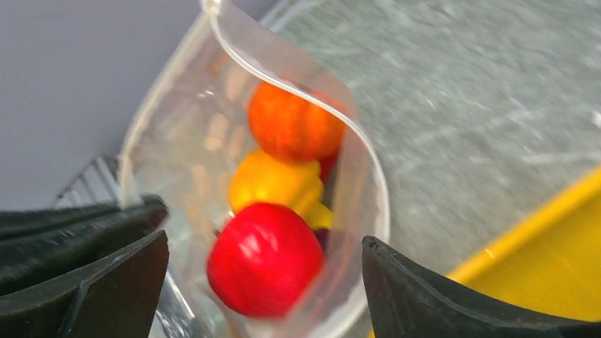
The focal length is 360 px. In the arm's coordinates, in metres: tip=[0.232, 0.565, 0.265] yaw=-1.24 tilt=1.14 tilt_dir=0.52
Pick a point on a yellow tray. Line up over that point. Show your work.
Yellow tray: at (546, 268)
Spot straight below the gripper: (319, 255)
Offset right in the picture ≈ 0.159 m
Offset up in the picture ≈ -0.006 m
Picture right, in the arm's axes = (cos(yaw), sin(yaw)) = (cos(-1.24), sin(-1.24)) = (0.325, -0.946)
Picture up, in the arm's axes = (-sin(yaw), cos(yaw)) = (0.946, 0.325)
Move = offset right × picture right + offset up × picture up = 0.159 × (0.325, -0.946) + (-0.006) × (0.946, 0.325) = (0.046, -0.152) m
New position = tip + move = (0.232, 0.565) + (0.046, -0.152) = (0.278, 0.413) m
Length of the move = √(0.046² + (-0.152)²) = 0.159 m
Lined up to begin with (within 0.02 m)? 0.159 ≥ 0.02, so no
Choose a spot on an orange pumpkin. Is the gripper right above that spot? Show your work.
Orange pumpkin: at (297, 131)
Spot straight below the gripper: (319, 255)
Offset right in the picture ≈ -0.015 m
Offset up in the picture ≈ 0.086 m
Picture right, in the arm's axes = (cos(yaw), sin(yaw)) = (cos(-1.24), sin(-1.24)) = (0.325, -0.946)
Picture up, in the arm's axes = (-sin(yaw), cos(yaw)) = (0.946, 0.325)
Move = offset right × picture right + offset up × picture up = -0.015 × (0.325, -0.946) + 0.086 × (0.946, 0.325) = (0.076, 0.042) m
New position = tip + move = (0.232, 0.565) + (0.076, 0.042) = (0.308, 0.607) m
Length of the move = √(0.076² + 0.042²) = 0.087 m
Lined up (within 0.02 m)? 0.087 ≥ 0.02, so no
